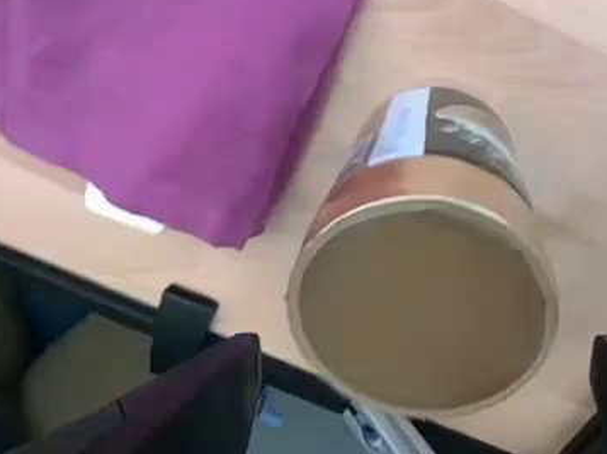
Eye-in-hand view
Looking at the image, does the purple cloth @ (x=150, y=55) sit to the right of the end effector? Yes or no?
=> no
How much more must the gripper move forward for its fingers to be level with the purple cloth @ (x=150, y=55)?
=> 92 mm.
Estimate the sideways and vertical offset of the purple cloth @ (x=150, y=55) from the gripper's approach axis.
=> Left by 82 mm, up by 55 mm.
